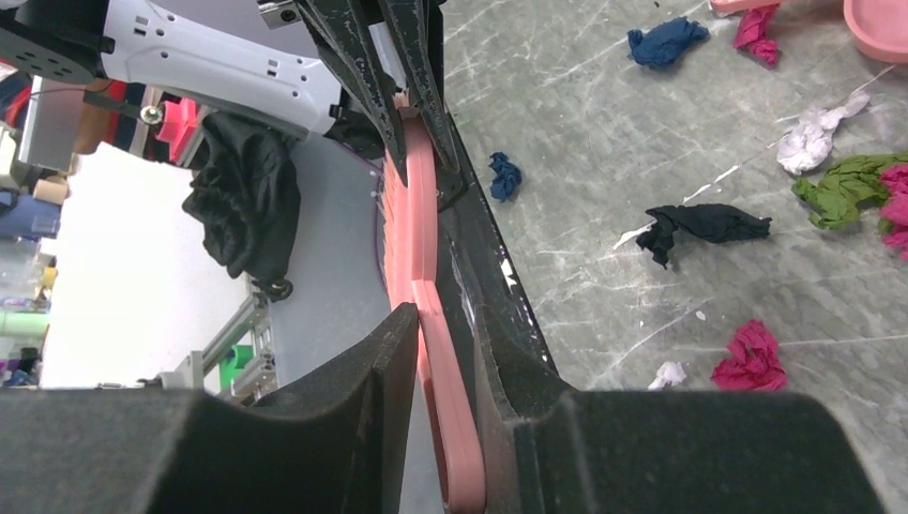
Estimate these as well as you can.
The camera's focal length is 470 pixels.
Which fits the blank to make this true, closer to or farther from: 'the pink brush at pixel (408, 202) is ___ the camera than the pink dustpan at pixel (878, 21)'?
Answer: Closer to.
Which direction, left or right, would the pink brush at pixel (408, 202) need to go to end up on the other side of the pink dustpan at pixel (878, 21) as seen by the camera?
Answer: Right.
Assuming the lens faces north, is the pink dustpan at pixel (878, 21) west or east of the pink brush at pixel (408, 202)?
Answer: East.
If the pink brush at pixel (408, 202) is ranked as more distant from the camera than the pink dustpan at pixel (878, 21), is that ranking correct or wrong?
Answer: Wrong.
